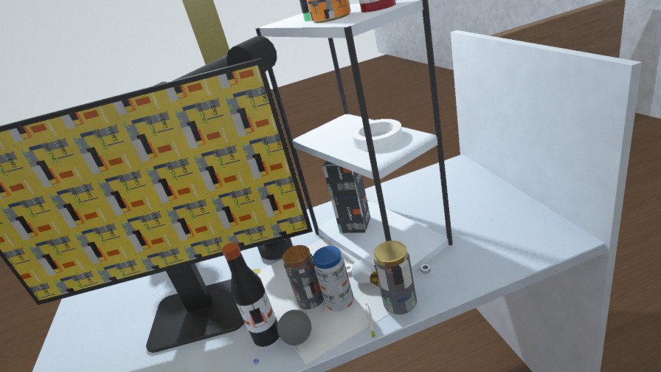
### depth of the ball at [294, 327]
Tell me briefly.
Looks like 800 mm.

### Tell me if the box at [347, 198] is beyond 440 mm from the camera.
Yes.

### closest to cam between point [324, 208] and the bulb at [364, 272]? Answer in a sentence.
The bulb at [364, 272] is closest.

### Tell me the distance between the box at [347, 198] and the bulb at [364, 272]. Tell me briefly.
199 mm

### Distance of point [327, 329] from the lens? Tell me briefly.
852 mm or so.

